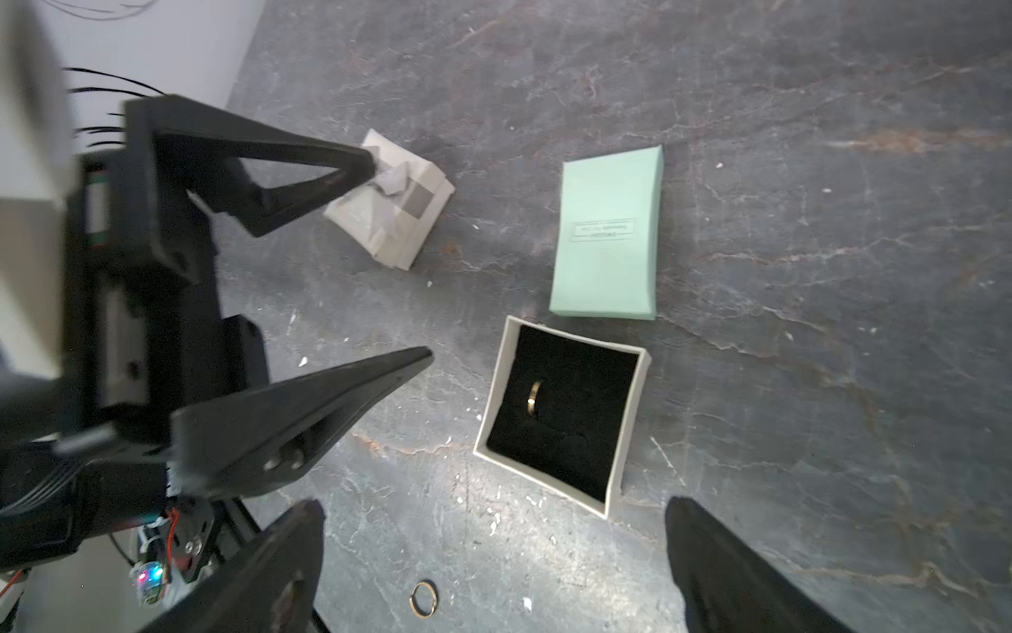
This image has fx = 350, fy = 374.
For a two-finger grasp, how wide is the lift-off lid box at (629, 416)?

In reality, the lift-off lid box at (629, 416) is 7.5 centimeters wide.

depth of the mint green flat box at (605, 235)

The camera sees the mint green flat box at (605, 235) at a depth of 18.1 centimeters.

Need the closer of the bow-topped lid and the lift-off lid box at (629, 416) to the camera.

In the comparison between the bow-topped lid and the lift-off lid box at (629, 416), the closer to the camera is the lift-off lid box.

